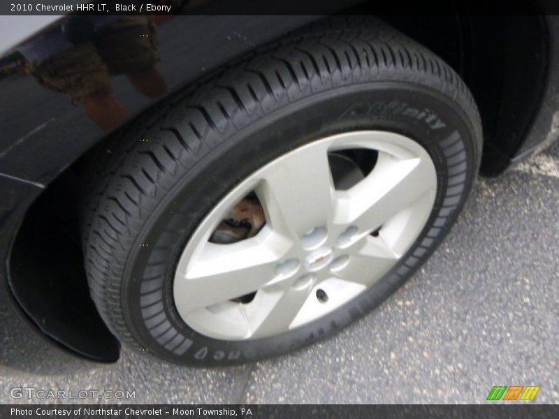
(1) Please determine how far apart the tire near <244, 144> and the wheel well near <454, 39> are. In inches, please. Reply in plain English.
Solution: About 18.9 inches.
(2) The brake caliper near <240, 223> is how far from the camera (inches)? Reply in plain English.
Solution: 48.8 inches.
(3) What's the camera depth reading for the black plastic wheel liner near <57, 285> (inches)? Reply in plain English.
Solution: 48.1 inches.
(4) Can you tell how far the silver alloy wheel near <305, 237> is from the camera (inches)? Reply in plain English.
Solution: 48.2 inches.
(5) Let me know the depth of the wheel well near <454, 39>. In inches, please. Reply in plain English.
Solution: Approximately 52.3 inches.
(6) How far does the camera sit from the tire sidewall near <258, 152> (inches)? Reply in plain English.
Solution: Roughly 41.7 inches from the viewpoint.
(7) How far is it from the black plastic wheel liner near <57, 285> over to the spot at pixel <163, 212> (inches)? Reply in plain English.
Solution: 10.7 inches
